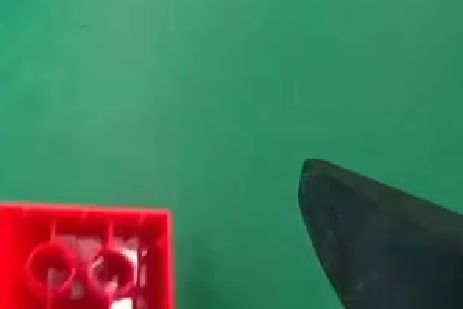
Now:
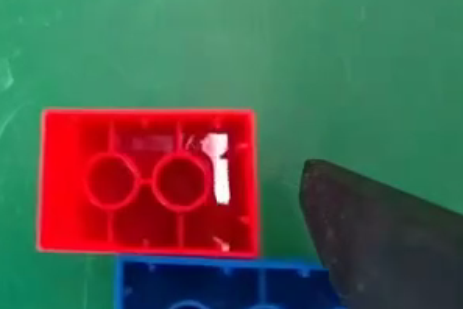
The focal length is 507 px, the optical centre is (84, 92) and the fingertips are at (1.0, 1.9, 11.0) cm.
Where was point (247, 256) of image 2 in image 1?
out of view
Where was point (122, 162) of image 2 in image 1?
[61, 253]
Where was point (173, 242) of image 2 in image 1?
out of view
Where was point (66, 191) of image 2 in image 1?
[11, 277]
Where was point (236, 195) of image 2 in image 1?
[153, 286]
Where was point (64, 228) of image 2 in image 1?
out of view
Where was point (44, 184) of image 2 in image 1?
out of view
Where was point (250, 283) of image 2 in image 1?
out of view
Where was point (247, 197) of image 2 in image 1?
[164, 286]
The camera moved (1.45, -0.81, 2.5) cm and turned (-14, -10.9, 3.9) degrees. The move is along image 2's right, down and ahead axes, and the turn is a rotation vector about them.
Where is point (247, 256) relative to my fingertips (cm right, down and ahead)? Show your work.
Match in image 1: out of view, so can't triangulate
Estimated depth ≈ 11.4 cm
Right of the camera = (x − centre x) × depth / focal length = (247 − 84) × 11.4 / 507 = 3.7 cm
Down from the camera = (y − centre y) × depth / focal length = (256 − 92) × 11.4 / 507 = 3.7 cm
From the fingertips = (right, down, depth) − fingertips = (3.7, 3.7, 11.4) − (1.0, 1.9, 11.0) = (2.7, 1.8, 0.4) cm
Is that point where the fingertips would close? no
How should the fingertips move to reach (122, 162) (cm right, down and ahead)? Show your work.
Match in image 1: (61, 253)
Lens distortion: small
Corrected for the turn = (61, 253) rotated by (14, 10.9, -3.9) degrees = (164, 123)
Disparity in x = 164 − 122 = 42 px
Pixels from centre = 164 − 84 = 80 px
Depth = (focal length × move right − pixels from centre × move ahead) / disparity = (507 × 1.45 − 80 × 2.5) / 42 = (735.15 − 200) / 42 = 535.15 / 42 = 12.7 cm
Right of the camera = (x − centre x) × depth / focal length = (122 − 84) × 12.7 / 507 = 1.0 cm
Down from the camera = (y − centre y) × depth / focal length = (162 − 92) × 12.7 / 507 = 1.8 cm
From the fingertips = (right, down, depth) − fingertips = (1.0, 1.8, 12.7) − (1.0, 1.9, 11.0) = (0.0, -0.1, 1.7) cm
Is that point where the fingertips would close? no
